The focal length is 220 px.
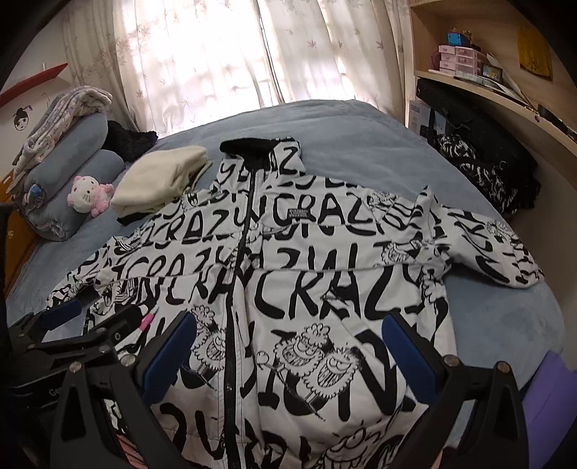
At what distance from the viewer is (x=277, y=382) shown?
0.197m

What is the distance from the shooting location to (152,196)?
51.9cm

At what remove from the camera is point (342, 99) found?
3.767 ft

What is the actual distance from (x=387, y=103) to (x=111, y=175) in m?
1.623

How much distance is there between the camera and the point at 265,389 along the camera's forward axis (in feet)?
0.628

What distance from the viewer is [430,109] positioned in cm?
83.8

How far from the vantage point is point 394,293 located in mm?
273

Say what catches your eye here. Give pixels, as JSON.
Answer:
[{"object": "shelves", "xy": [487, 97]}]

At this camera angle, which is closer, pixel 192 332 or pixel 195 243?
pixel 192 332

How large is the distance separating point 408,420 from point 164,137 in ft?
5.561

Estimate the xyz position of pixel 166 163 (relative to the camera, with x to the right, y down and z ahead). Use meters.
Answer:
(-0.385, -0.265, 0.576)

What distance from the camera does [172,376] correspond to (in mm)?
72

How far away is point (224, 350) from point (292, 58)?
145.1 centimetres

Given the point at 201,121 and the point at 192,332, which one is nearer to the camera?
the point at 192,332

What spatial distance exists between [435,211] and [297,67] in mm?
1218

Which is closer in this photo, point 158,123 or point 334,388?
point 334,388

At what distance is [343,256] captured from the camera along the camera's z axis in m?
0.340

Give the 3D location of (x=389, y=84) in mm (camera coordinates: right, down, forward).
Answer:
(583, -952, 921)
